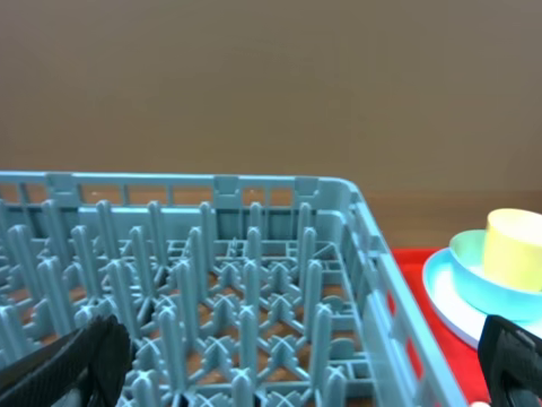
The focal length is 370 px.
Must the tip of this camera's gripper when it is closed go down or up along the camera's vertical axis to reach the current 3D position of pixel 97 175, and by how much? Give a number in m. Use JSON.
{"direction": "up", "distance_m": 0.065}

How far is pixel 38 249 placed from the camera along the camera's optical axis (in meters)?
0.461

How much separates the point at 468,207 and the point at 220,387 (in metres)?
0.493

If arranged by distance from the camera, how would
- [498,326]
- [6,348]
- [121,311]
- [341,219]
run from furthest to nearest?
[341,219]
[121,311]
[6,348]
[498,326]

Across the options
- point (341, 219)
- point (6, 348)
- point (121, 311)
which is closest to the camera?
point (6, 348)

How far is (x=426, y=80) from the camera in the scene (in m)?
0.547

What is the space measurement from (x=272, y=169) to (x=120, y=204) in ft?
0.823

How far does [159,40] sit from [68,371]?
529 mm

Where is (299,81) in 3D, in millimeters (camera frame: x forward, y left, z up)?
(549, -44, 182)

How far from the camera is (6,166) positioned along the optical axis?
23.96 inches

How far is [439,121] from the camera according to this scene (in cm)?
57.7

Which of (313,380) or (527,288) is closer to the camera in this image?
(313,380)

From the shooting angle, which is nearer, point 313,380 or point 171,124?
point 313,380

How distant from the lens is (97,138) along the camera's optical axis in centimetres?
58.8

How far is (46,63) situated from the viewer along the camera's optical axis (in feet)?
1.764

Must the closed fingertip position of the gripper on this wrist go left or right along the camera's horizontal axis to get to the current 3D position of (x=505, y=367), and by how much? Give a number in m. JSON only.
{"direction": "right", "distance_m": 0.046}

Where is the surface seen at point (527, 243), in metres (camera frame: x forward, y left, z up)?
(0.318, -0.238, -0.037)

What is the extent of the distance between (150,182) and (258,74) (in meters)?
0.232

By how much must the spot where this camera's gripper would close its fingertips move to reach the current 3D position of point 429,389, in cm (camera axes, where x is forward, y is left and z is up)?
(10.3, -8.1, -7.1)

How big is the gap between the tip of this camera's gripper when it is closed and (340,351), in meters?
0.230

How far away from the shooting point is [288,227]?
1.493 feet

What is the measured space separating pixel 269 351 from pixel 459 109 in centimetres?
48.8

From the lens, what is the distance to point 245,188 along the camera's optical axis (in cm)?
43.3

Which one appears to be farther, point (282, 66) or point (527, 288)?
point (282, 66)

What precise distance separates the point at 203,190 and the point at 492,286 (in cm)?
32.1

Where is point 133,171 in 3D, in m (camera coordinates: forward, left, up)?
(0.613, 0.220, 0.052)

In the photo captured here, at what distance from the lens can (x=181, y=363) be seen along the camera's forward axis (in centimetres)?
26.3
